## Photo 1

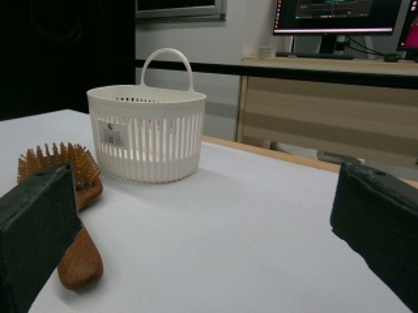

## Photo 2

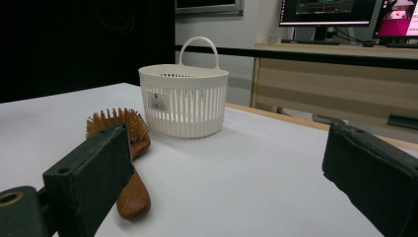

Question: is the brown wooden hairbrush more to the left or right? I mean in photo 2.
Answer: Left.

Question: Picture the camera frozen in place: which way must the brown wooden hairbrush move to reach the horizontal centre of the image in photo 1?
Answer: Right.

